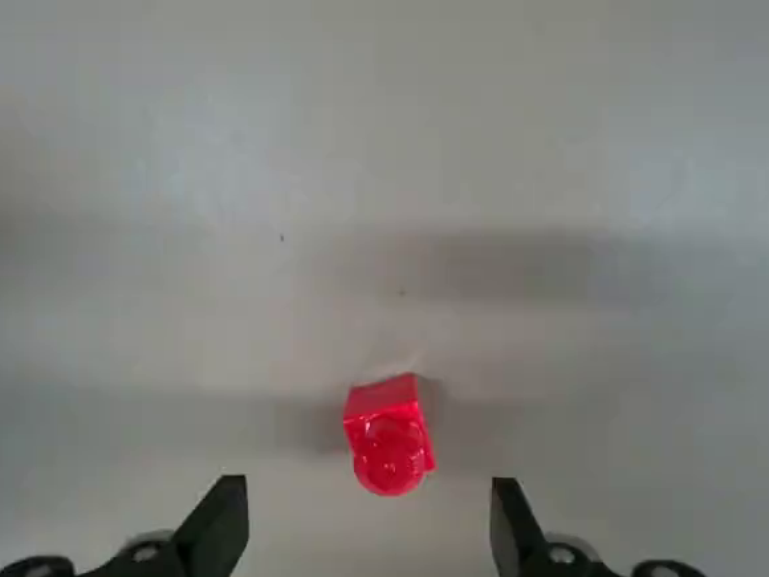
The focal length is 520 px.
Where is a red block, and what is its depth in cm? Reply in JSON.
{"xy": [383, 411], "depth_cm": 20.3}
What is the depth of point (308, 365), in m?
0.234
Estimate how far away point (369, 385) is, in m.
0.236
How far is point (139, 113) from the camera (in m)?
0.211
